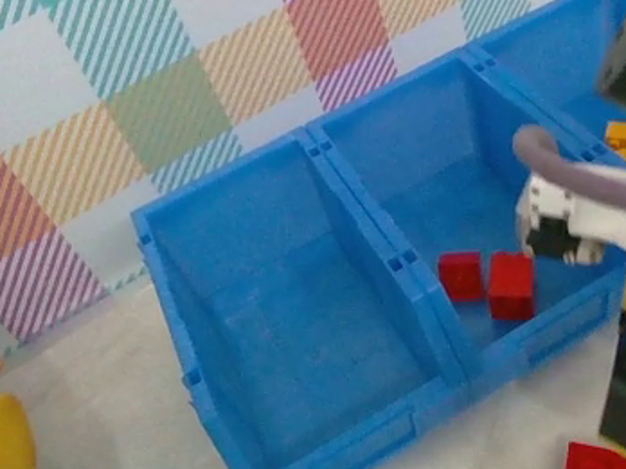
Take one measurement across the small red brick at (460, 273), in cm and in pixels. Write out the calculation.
Real span ~ 3.7 cm
Endpoints: (458, 254), (463, 301)
Span in pixels = sqrt((463 - 458)**2 + (301 - 254)**2) = 47 px
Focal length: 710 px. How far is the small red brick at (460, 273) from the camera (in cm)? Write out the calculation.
Depth = focal length * real span / span in pixels = 710 * 3.7 / 47 = 55.9 cm
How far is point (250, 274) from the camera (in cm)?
60.5
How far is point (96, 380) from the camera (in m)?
0.580
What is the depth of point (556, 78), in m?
0.653
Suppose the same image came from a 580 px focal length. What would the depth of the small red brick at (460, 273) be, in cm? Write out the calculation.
Depth = focal length * real span / span in pixels = 580 * 3.7 / 47 = 45.7 cm
